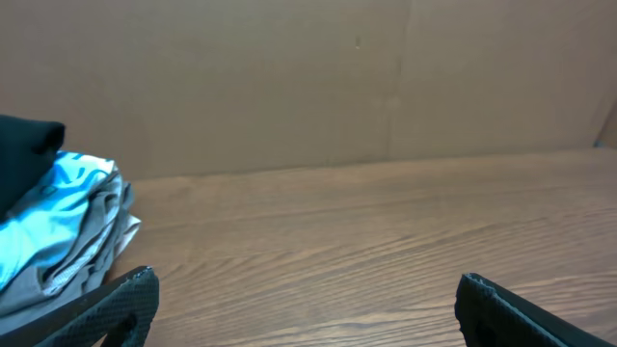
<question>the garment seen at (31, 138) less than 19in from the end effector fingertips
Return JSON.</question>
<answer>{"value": true}</answer>
